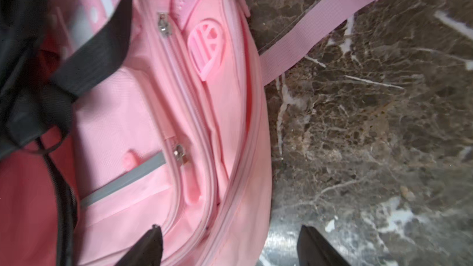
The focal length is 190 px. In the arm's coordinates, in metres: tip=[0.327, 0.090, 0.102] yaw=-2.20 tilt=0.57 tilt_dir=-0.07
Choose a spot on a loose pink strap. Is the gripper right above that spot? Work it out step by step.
Loose pink strap: at (329, 15)
Where the gripper would land: (249, 208)
Error right in the picture ~ 0.055 m
Error up in the picture ~ 0.135 m
Picture right, in the arm's axes = (cos(yaw), sin(yaw)) = (cos(-2.20), sin(-2.20)) = (-0.589, -0.808)
Picture up, in the arm's axes = (-sin(yaw), cos(yaw)) = (0.808, -0.589)
Move = error right * picture right + error up * picture up = 0.055 * (-0.589, -0.808) + 0.135 * (0.808, -0.589) = (0.077, -0.124) m
Goal = tip + move = (0.327, 0.090) + (0.077, -0.124) = (0.404, -0.034) m
Length of the move = sqrt(0.077**2 + (-0.124)**2) = 0.146 m
Lined up (within 0.02 m)? 0.146 >= 0.02, so no
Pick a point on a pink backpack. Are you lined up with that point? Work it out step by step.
Pink backpack: at (140, 123)
Where the gripper would land: (249, 208)
Error right in the picture ~ -0.097 m
Error up in the picture ~ 0.054 m
Picture right, in the arm's axes = (cos(yaw), sin(yaw)) = (cos(-2.20), sin(-2.20)) = (-0.589, -0.808)
Picture up, in the arm's axes = (-sin(yaw), cos(yaw)) = (0.808, -0.589)
Move = error right * picture right + error up * picture up = -0.097 * (-0.589, -0.808) + 0.054 * (0.808, -0.589) = (0.101, 0.047) m
Goal = tip + move = (0.327, 0.090) + (0.101, 0.047) = (0.428, 0.137) m
Length of the move = sqrt(0.101**2 + 0.047**2) = 0.111 m
Lined up (within 0.02 m)? 0.111 >= 0.02, so no
